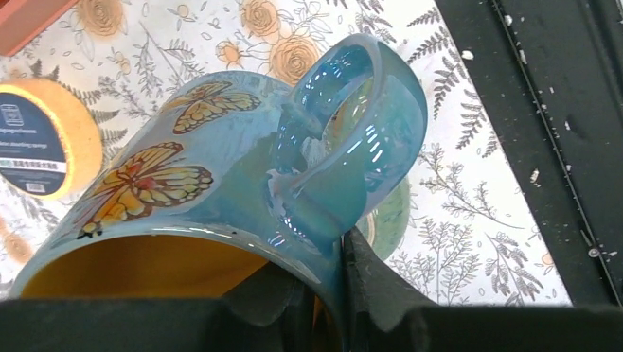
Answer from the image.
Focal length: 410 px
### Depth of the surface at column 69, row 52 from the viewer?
roughly 0.368 m

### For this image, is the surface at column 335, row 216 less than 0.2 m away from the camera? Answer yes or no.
yes

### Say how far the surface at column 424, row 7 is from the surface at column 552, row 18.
roughly 0.082 m

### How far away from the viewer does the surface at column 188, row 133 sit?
roughly 0.118 m

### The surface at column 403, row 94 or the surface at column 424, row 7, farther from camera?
the surface at column 424, row 7

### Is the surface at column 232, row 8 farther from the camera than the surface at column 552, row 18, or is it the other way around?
the surface at column 232, row 8

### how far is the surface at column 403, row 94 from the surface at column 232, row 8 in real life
roughly 0.251 m

